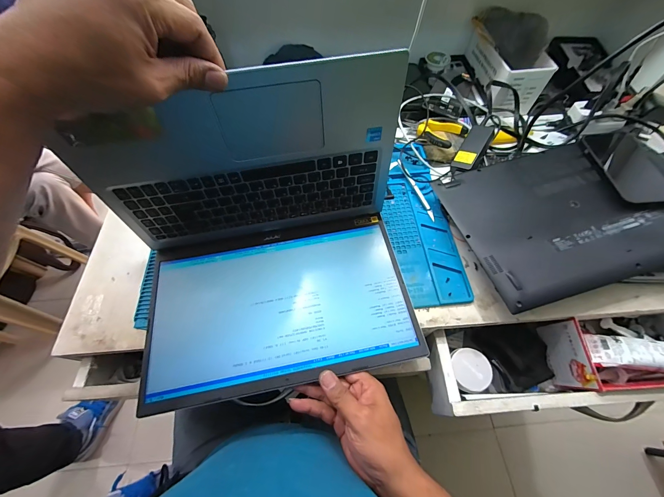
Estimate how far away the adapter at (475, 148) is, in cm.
49.5
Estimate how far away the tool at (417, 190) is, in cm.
48.2
